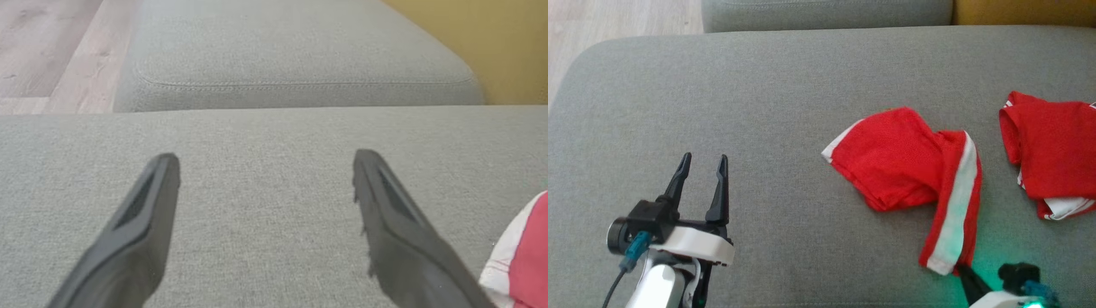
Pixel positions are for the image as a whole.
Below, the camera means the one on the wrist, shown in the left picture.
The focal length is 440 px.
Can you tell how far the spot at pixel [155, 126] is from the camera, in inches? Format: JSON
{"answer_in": 16.2}
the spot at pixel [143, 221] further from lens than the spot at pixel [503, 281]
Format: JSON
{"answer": false}
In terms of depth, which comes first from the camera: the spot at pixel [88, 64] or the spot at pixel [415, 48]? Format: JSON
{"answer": "spot at pixel [415, 48]"}
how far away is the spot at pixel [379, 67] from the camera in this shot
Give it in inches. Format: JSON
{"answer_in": 25.7}
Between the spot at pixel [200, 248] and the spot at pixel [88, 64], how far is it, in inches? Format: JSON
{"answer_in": 52.9}
